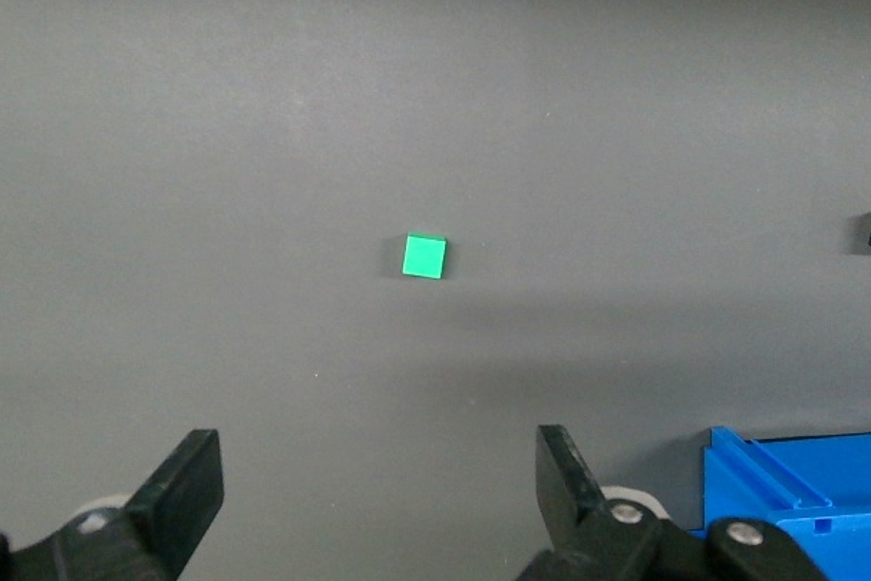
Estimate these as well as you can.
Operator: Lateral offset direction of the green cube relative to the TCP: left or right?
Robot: Right
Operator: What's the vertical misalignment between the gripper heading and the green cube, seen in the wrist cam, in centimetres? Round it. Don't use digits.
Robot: Up: four centimetres
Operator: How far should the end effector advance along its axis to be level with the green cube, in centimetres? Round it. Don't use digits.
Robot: Thirty-six centimetres
